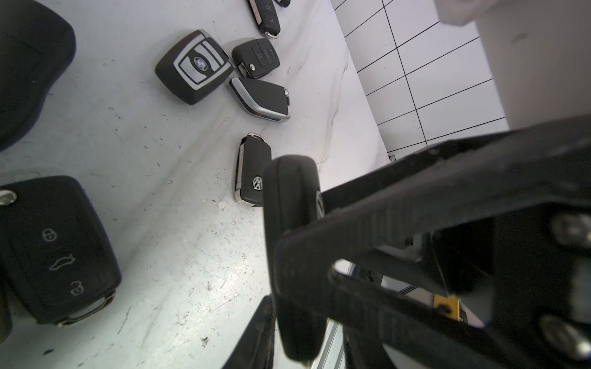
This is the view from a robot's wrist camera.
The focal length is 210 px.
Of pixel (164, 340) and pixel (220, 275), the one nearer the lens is pixel (164, 340).
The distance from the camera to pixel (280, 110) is 24.1 centimetres.
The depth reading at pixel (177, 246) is 14.9 centimetres.
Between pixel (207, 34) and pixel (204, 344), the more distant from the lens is pixel (207, 34).
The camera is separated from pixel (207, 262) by 16.2 centimetres.
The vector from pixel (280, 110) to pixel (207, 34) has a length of 9.3 centimetres.
